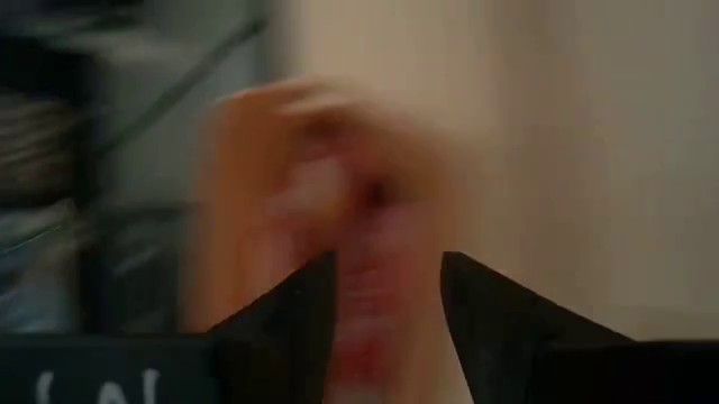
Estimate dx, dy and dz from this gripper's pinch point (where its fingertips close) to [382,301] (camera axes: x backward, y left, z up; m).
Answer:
(-0.145, -0.004, -0.048)

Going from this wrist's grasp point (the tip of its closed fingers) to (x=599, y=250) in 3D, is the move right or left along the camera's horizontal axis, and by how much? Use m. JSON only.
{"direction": "right", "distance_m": 0.128}

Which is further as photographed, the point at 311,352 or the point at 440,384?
the point at 440,384

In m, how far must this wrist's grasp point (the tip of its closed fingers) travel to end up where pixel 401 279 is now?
0.15

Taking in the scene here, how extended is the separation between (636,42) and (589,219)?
100 millimetres

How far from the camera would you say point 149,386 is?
0.04m

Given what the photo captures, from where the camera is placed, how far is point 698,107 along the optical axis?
179mm

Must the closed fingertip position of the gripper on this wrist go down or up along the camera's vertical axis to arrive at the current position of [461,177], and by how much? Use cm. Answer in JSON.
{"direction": "up", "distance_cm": 4.0}

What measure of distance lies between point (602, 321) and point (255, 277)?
262 millimetres

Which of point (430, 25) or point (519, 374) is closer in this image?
point (519, 374)

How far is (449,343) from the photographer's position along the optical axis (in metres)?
0.26

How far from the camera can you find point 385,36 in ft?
1.07

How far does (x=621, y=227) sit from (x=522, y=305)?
17.5 cm

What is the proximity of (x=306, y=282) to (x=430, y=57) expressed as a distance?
259mm

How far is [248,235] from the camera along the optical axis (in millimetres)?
316

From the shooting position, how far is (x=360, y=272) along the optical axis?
26.2cm

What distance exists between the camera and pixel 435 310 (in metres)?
0.22

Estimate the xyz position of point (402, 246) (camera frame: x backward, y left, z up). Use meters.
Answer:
(-0.258, -0.028, -0.029)

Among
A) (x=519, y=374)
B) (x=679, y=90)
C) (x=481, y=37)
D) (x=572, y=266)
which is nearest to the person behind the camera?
(x=519, y=374)

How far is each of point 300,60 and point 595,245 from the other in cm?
35.0

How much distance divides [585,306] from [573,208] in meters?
0.06

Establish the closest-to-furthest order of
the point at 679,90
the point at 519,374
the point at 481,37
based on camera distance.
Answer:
1. the point at 519,374
2. the point at 679,90
3. the point at 481,37

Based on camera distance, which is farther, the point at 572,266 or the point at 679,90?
the point at 572,266

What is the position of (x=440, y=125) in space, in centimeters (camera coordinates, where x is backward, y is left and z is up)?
(-28.5, -6.1, 6.3)

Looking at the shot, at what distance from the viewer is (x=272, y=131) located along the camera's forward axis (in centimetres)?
29.3

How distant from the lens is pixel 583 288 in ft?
0.71

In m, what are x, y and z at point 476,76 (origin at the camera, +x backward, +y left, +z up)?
(-0.263, -0.083, 0.094)
